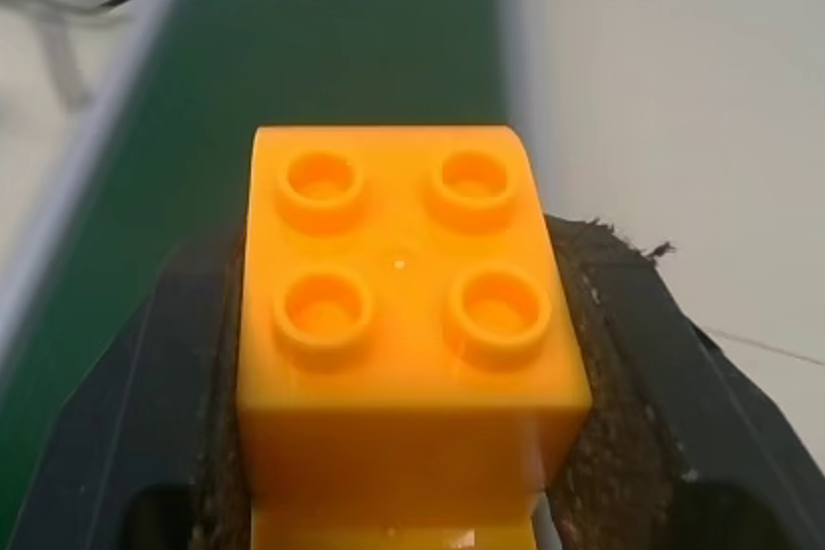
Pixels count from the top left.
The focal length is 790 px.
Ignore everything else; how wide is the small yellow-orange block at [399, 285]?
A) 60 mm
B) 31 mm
B)
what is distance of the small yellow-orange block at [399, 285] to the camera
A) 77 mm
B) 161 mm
A)
